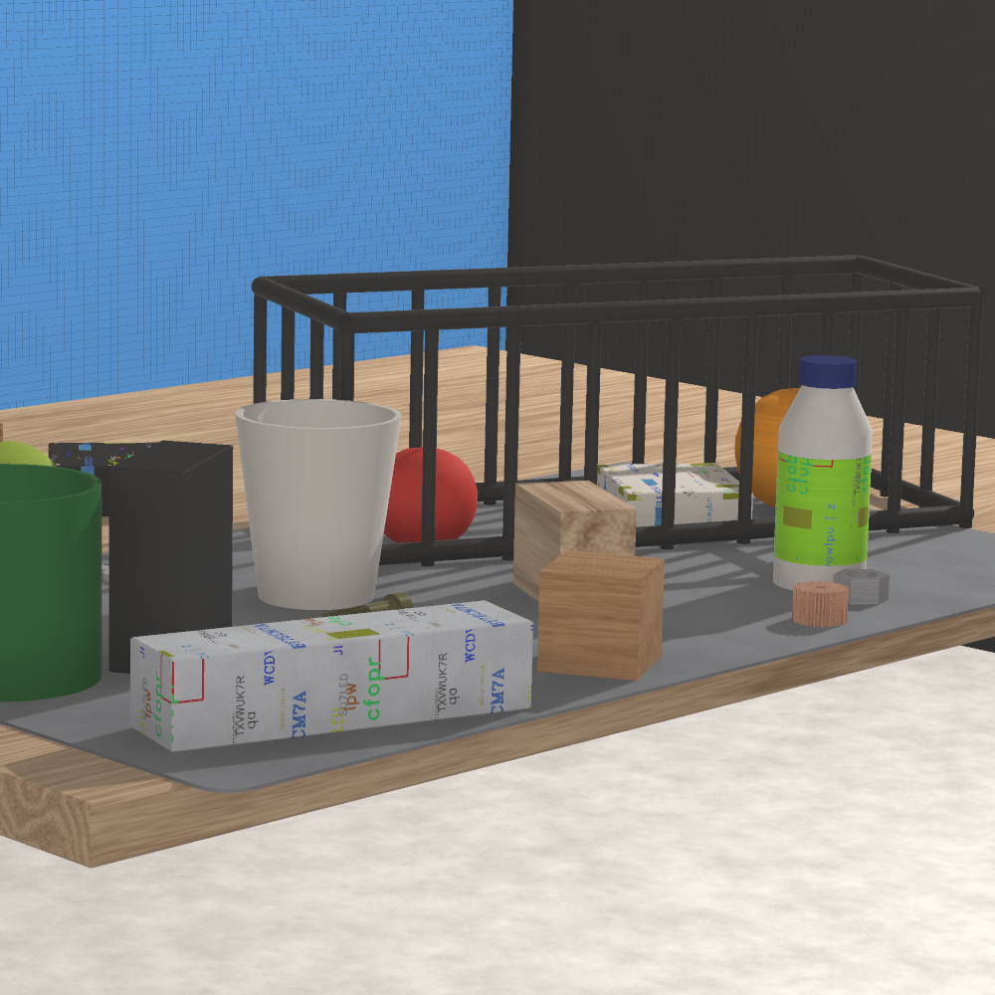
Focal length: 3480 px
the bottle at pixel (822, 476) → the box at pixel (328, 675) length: 0.39 m
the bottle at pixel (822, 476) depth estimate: 1.84 m
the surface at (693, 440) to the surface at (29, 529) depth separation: 0.70 m
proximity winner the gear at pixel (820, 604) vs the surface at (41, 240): The gear at pixel (820, 604)
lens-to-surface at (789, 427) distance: 1.85 m
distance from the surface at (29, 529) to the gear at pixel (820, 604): 0.42 m
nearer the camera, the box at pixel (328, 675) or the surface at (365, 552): The box at pixel (328, 675)
